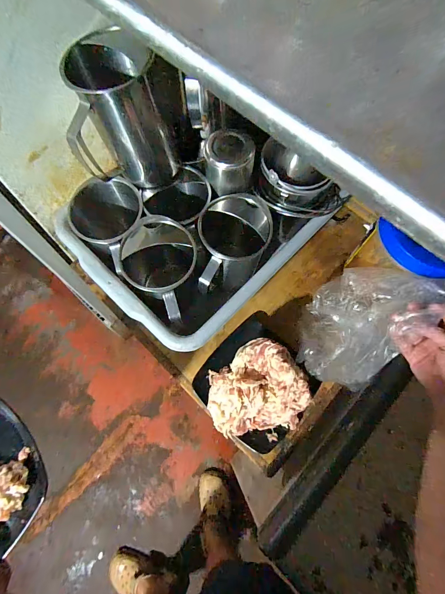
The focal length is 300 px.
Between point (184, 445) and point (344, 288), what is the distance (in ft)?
3.361

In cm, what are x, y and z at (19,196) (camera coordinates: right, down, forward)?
(-34.2, -16.9, 50.6)

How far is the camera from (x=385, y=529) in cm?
44.8

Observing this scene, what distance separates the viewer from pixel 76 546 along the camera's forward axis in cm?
111.4

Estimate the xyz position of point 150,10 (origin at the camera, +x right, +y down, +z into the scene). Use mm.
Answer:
(-42, -165, 174)

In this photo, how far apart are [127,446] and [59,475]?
265 mm

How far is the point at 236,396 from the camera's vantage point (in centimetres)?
49.6

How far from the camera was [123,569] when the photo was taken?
1.039 m

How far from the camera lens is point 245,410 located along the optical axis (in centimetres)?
51.5

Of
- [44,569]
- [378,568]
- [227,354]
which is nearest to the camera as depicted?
[378,568]

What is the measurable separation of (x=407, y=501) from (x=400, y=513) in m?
0.022

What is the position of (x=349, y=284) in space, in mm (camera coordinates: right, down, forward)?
(236, -22, 560)

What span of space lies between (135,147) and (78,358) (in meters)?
1.137

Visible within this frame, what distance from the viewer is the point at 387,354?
452 mm

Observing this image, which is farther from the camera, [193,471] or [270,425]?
[193,471]

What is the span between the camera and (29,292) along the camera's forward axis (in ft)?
4.708

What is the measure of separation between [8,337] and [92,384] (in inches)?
17.77

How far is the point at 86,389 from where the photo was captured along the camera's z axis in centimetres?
132.7

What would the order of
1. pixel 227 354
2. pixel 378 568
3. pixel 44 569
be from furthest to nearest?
pixel 44 569
pixel 227 354
pixel 378 568

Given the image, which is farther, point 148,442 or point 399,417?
point 148,442

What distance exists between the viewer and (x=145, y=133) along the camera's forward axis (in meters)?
0.465

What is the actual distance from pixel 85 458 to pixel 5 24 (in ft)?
4.412
